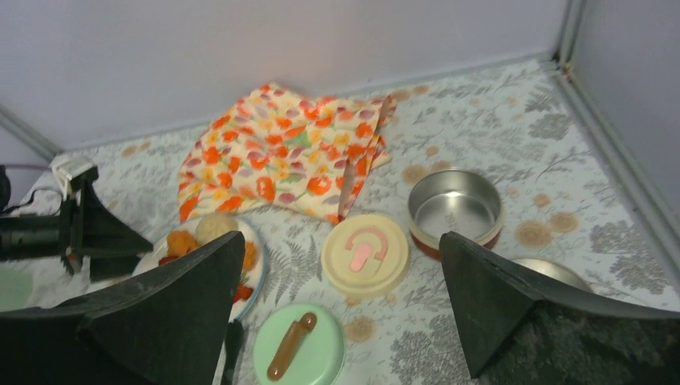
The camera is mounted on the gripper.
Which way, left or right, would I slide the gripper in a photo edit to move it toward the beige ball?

left

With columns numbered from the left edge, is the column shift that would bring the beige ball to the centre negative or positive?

positive

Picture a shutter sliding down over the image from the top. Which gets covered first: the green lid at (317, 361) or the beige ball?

the beige ball

